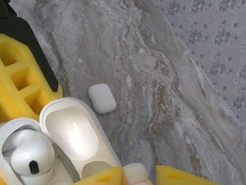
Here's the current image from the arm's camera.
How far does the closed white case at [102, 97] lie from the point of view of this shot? ~0.405 meters.
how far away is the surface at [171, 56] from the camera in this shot ~0.585 meters.
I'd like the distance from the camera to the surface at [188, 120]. ~0.494 meters.
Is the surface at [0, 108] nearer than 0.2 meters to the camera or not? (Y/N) Y.
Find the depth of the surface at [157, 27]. ~0.629 meters.
